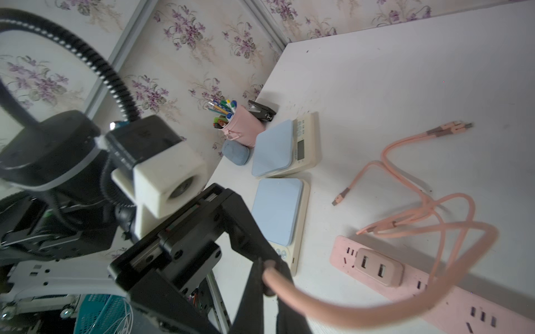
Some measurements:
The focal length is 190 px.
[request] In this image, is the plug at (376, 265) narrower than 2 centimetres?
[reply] no
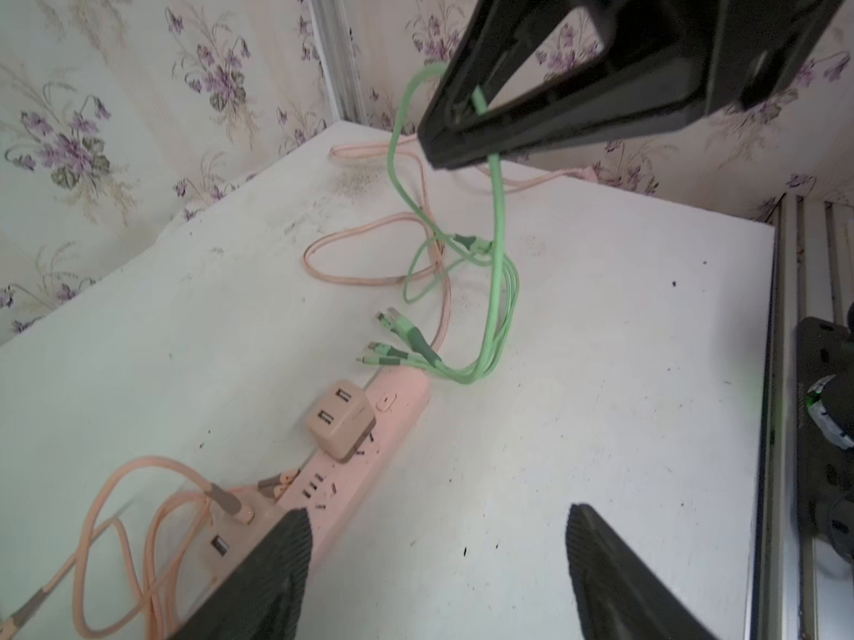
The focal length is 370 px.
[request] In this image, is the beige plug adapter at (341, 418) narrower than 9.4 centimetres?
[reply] yes
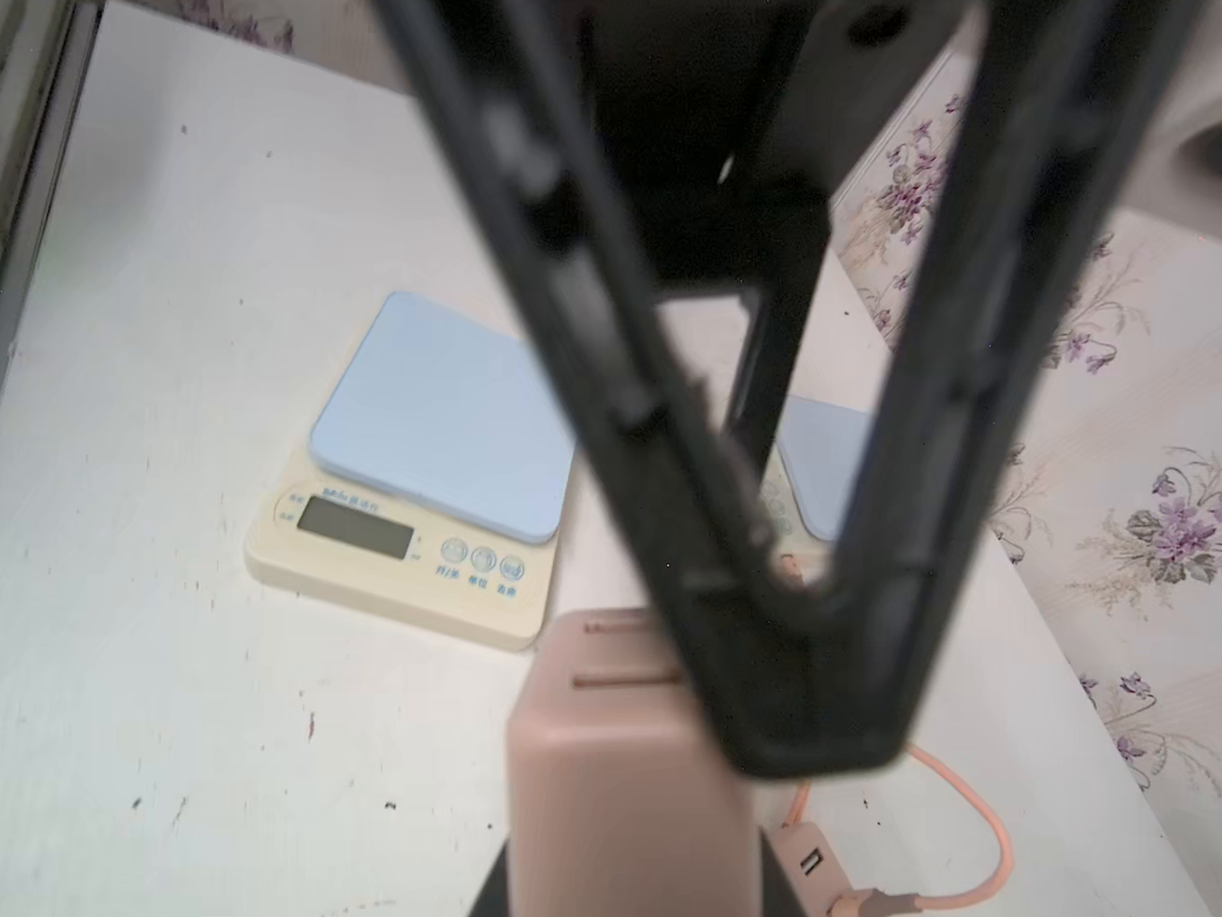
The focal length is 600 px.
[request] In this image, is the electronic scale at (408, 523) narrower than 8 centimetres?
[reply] no
